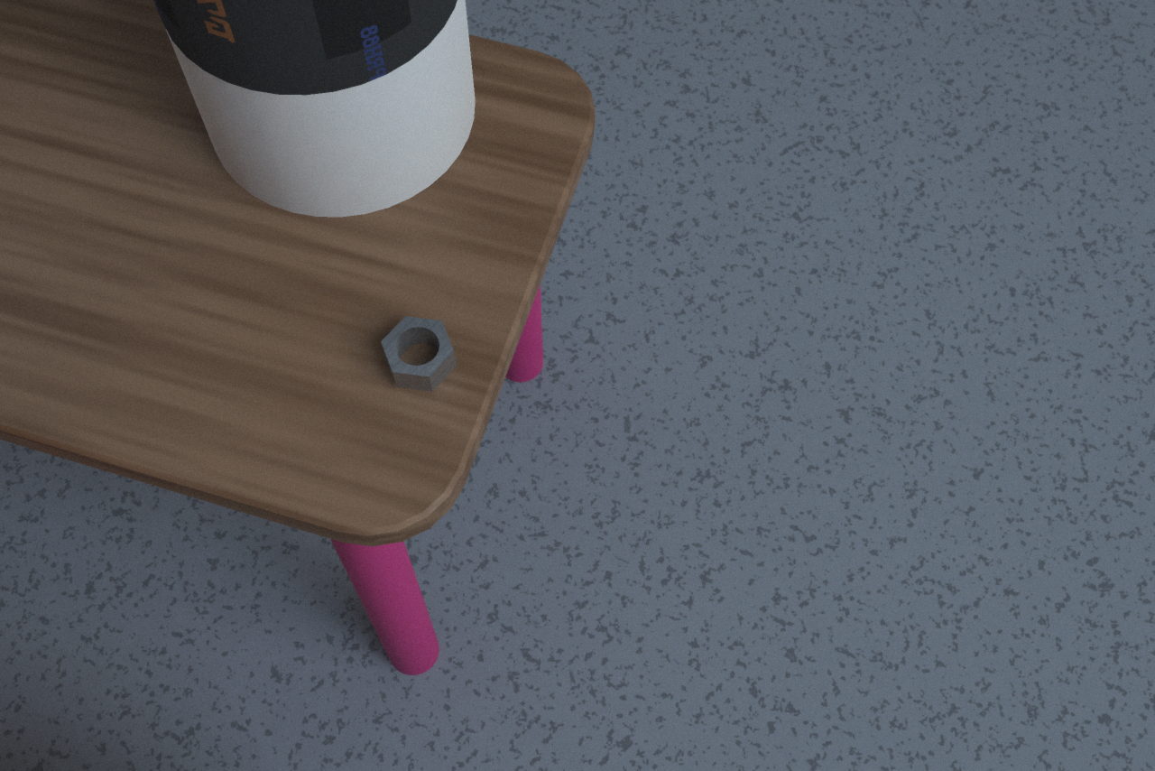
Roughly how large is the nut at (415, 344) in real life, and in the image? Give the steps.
Real size ~ 1.6 cm
Opposite edges: (405, 316), (433, 390)
Size in the image = sqrt((433 - 405)**2 + (390 - 316)**2) = 79 px
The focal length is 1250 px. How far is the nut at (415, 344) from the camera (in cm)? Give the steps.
Depth = focal length * real size / size in the image = 1250 * 1.6 / 79 = 25.3 cm
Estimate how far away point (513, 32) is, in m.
0.472
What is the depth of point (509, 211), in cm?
27.0
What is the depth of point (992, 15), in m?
0.478
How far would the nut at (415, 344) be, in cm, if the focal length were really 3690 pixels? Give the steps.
Depth = focal length * real size / size in the image = 3690 * 1.6 / 79 = 74.7 cm
